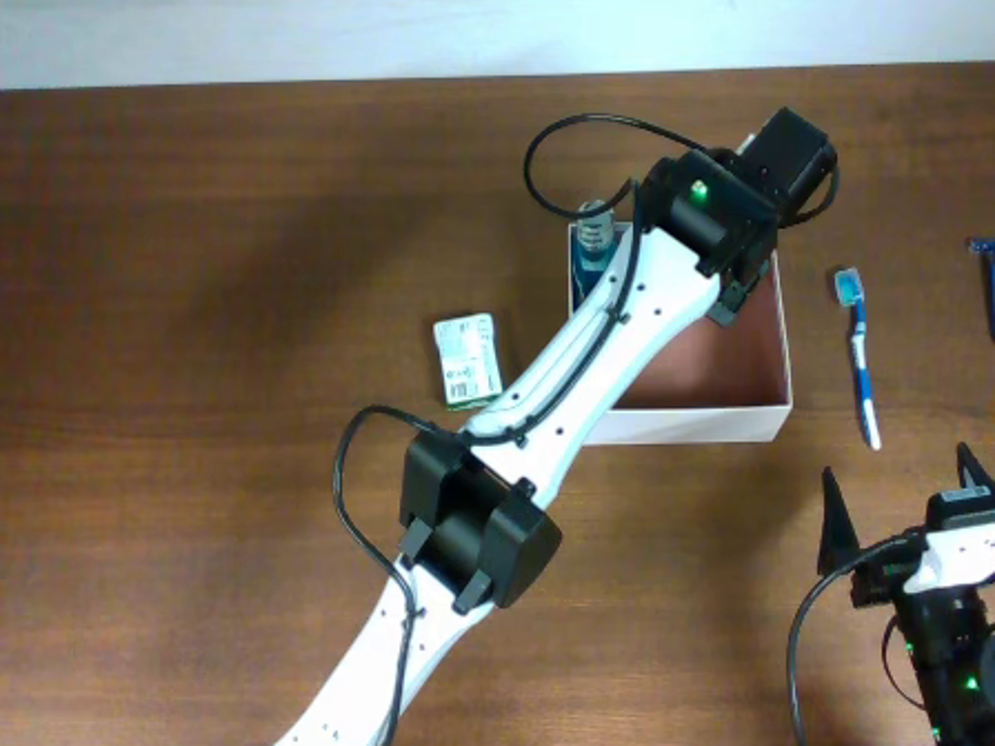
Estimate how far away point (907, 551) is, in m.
0.704
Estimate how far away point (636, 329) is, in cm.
59.2
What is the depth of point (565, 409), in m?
0.583
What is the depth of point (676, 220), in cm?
60.6
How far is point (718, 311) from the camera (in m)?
0.790
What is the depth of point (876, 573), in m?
0.703
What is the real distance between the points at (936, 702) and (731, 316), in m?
0.311
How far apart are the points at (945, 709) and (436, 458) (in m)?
0.379
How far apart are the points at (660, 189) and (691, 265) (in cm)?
5.2
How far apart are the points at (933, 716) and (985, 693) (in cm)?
8.7
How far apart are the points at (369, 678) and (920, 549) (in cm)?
38.3
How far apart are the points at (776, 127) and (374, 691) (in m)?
0.451
